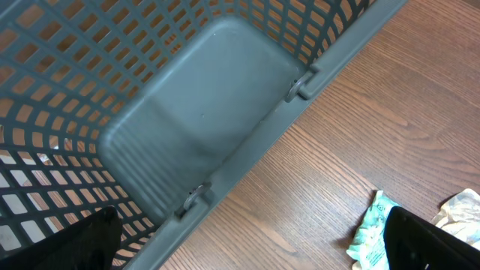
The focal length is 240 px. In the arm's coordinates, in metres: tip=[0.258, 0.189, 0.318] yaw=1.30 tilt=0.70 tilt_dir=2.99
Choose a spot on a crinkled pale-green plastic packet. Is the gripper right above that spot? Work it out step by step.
Crinkled pale-green plastic packet: at (365, 250)
Where the gripper would land: (260, 201)
Gap right in the picture ≈ 0.151 m
Gap up in the picture ≈ -0.065 m
Picture right, in the arm's axes = (cos(yaw), sin(yaw)) = (cos(1.30), sin(1.30)) = (0.267, 0.964)
Picture up, in the arm's axes = (-sin(yaw), cos(yaw)) = (-0.964, 0.267)
Move = gap right × picture right + gap up × picture up = 0.151 × (0.267, 0.964) + (-0.065) × (-0.964, 0.267) = (0.103, 0.128) m
New position = tip + move = (0.258, 0.189) + (0.103, 0.128) = (0.361, 0.317) m
Distance to move = √(0.103² + 0.128²) = 0.164 m
Lined up (within 0.02 m)? 0.164 ≥ 0.02, so no
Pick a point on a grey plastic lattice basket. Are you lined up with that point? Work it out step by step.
Grey plastic lattice basket: at (157, 88)
Where the gripper would land: (260, 201)
Gap right in the picture ≈ -0.185 m
Gap up in the picture ≈ 0.200 m
Picture right, in the arm's axes = (cos(yaw), sin(yaw)) = (cos(1.30), sin(1.30)) = (0.267, 0.964)
Picture up, in the arm's axes = (-sin(yaw), cos(yaw)) = (-0.964, 0.267)
Move = gap right × picture right + gap up × picture up = -0.185 × (0.267, 0.964) + 0.200 × (-0.964, 0.267) = (-0.242, -0.125) m
New position = tip + move = (0.258, 0.189) + (-0.242, -0.125) = (0.016, 0.064) m
Distance to move = √((-0.242)² + (-0.125)²) = 0.272 m
Lined up (within 0.02 m)? 0.272 ≥ 0.02, so no
